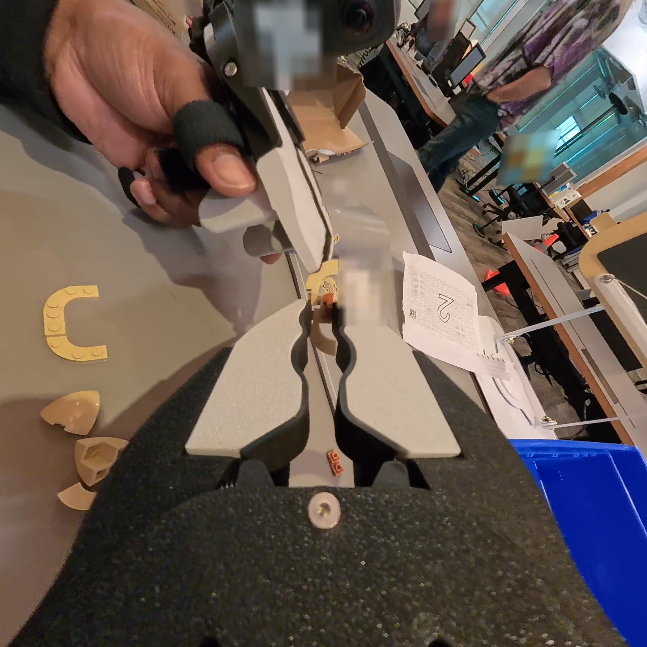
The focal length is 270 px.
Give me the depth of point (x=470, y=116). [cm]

180.1

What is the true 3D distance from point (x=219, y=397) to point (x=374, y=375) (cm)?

4.6

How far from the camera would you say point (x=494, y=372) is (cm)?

35.7

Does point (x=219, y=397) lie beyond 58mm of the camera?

yes

